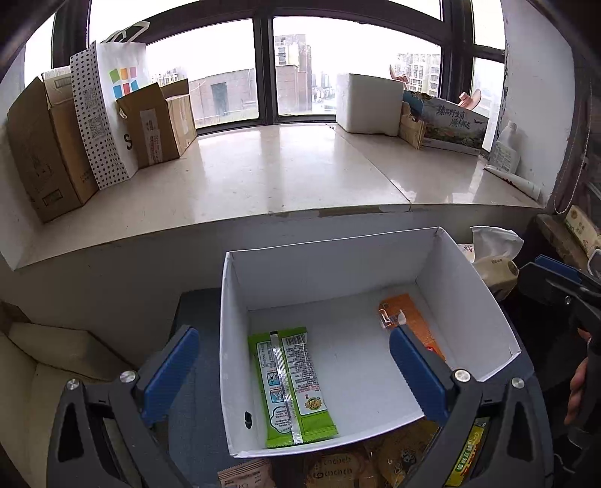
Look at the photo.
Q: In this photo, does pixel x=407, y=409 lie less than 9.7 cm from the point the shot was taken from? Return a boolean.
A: False
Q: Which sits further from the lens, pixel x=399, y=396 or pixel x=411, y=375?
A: pixel x=399, y=396
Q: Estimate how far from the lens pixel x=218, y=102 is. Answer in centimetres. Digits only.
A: 60.4
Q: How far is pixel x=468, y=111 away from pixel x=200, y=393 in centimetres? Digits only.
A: 90.4
